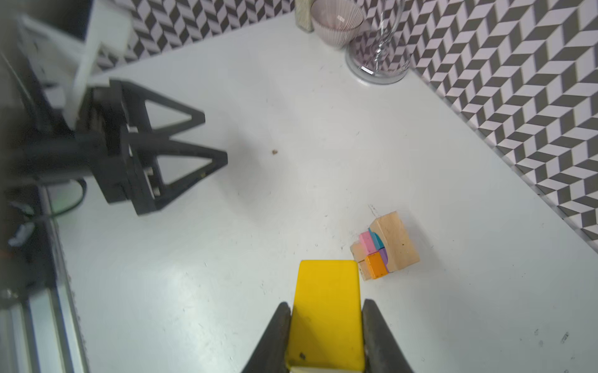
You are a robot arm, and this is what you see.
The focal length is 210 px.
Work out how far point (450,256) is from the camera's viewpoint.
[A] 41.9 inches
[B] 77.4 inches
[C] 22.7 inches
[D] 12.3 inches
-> [D]
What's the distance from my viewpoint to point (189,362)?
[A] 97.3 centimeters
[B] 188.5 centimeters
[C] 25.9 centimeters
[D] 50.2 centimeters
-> [C]
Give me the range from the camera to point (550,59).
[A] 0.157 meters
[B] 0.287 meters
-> [B]
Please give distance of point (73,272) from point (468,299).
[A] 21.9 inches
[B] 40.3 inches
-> [A]
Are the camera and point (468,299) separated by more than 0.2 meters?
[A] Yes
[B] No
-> [A]
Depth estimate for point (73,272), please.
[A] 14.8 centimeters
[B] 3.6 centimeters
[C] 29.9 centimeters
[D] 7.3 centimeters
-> [C]
